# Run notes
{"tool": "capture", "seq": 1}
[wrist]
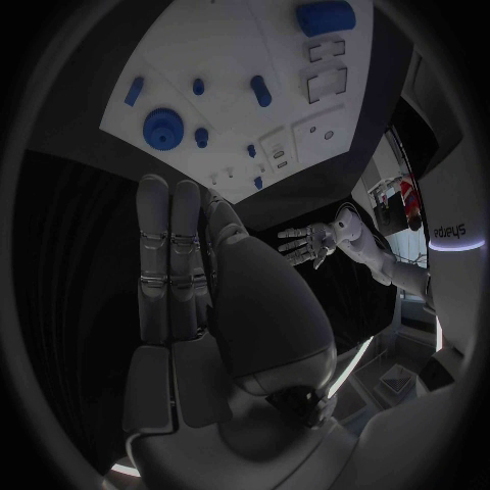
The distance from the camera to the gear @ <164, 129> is 14.3 cm.
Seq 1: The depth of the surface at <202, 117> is 16.5 cm.
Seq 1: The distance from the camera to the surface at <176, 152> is 20.5 cm.
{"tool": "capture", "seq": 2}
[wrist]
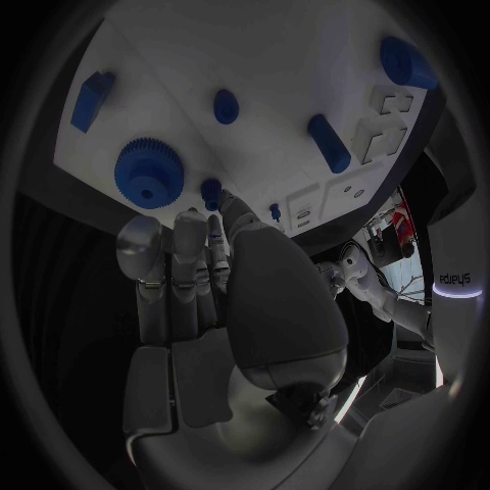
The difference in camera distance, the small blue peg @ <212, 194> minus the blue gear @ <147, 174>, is 4.3 cm.
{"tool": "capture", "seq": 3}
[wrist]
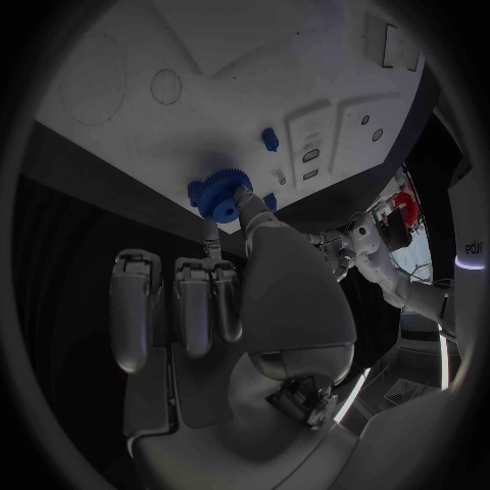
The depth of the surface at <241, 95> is 8.5 cm.
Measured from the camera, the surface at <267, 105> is 9.6 cm away.
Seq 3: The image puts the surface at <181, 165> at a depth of 12.8 cm.
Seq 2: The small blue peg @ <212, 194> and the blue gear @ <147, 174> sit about 6.0 cm from each other.
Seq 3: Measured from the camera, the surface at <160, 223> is 20.6 cm away.
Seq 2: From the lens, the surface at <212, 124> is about 7.3 cm away.
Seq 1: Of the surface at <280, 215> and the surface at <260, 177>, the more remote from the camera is the surface at <280, 215>.
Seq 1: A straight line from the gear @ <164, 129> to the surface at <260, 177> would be 25.1 cm long.
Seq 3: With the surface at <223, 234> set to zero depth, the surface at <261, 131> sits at -19.6 cm.
